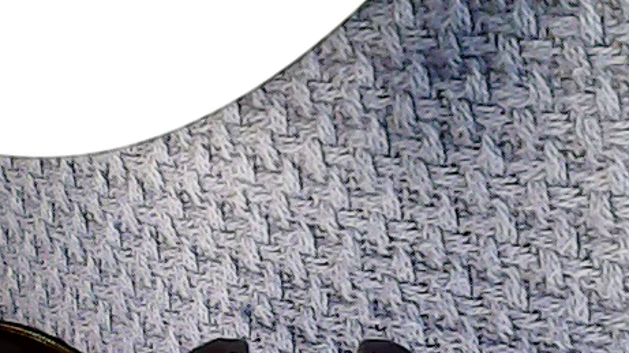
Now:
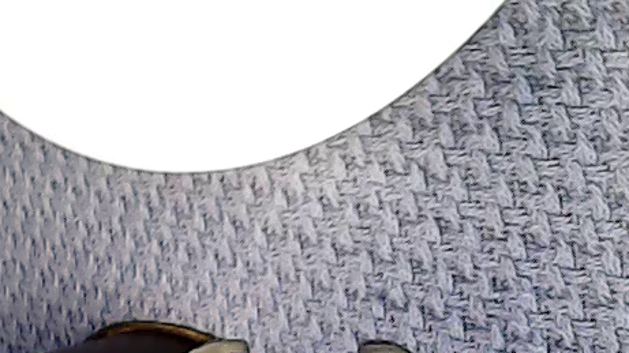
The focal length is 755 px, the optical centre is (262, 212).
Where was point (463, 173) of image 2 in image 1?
[343, 175]
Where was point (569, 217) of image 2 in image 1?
[467, 236]
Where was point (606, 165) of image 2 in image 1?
[515, 177]
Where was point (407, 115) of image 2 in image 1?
[281, 102]
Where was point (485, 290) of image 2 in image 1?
[364, 315]
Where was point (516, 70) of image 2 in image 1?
[412, 55]
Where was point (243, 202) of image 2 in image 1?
[95, 192]
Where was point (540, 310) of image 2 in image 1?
[429, 342]
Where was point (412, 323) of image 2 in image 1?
[280, 346]
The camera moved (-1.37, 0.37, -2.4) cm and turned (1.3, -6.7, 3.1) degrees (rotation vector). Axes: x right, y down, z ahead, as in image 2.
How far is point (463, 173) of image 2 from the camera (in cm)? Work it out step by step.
In image 1: (343, 175)
Lens distortion: too large to triangulate
Depth by eye ≈ 16.5 cm
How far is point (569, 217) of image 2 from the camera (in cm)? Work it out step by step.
In image 1: (467, 236)
Lens distortion: too large to triangulate
Depth by eye ≈ 15.1 cm
